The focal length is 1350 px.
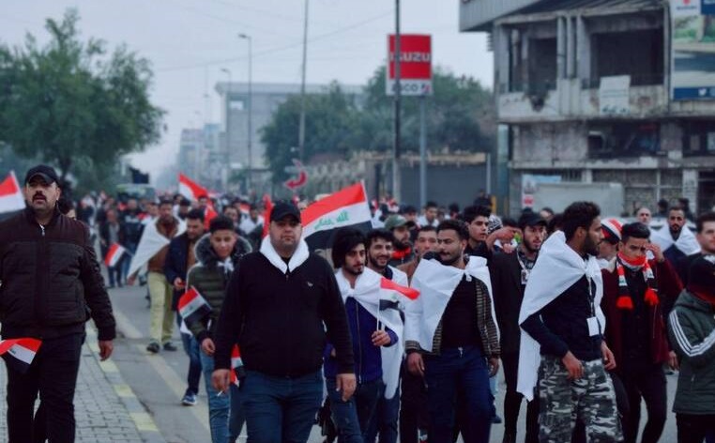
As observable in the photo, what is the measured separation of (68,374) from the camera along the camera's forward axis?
7.45 metres

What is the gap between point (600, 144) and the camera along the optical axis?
47.2m

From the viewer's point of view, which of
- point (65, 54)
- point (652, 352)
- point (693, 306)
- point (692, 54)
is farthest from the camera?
point (65, 54)

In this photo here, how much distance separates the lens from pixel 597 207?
25.3ft

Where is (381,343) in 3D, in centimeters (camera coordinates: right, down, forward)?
(14, 73, 798)

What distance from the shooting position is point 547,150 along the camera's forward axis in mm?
49000

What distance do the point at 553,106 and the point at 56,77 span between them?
18.2 m

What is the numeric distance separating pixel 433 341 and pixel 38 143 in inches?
1735

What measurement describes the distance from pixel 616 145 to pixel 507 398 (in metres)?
38.1

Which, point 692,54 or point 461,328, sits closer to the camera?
point 461,328

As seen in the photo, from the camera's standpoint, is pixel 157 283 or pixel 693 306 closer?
pixel 693 306

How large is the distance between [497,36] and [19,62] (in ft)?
59.8

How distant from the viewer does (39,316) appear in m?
7.38

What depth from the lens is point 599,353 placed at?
24.9ft

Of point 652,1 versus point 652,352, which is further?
point 652,1

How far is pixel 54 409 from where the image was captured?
7398 mm

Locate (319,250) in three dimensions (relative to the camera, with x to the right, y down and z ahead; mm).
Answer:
(-307, 232, 10883)

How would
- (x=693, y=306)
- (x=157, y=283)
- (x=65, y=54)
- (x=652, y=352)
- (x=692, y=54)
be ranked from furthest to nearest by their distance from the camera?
(x=65, y=54)
(x=692, y=54)
(x=157, y=283)
(x=652, y=352)
(x=693, y=306)

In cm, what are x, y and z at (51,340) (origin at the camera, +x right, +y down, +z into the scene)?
(-168, 65, 739)

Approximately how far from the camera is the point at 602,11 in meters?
45.8

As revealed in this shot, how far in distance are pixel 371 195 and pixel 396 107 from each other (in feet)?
76.2

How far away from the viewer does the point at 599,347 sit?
7.60 meters

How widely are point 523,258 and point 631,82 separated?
37.4 meters
